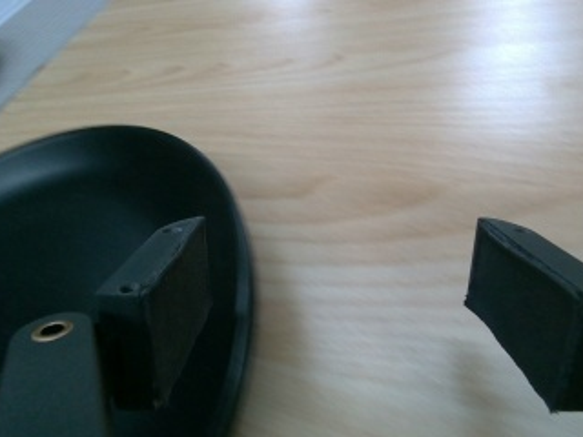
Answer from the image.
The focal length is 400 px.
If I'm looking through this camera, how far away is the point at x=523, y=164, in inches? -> 6.2
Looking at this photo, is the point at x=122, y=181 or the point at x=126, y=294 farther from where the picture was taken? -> point at x=122, y=181
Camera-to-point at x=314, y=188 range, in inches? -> 7.2
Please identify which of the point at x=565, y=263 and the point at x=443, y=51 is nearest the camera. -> point at x=565, y=263
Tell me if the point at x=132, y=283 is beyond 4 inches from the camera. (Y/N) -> N
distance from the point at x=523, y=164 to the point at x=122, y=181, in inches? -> 7.2
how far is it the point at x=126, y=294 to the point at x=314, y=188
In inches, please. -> 5.0
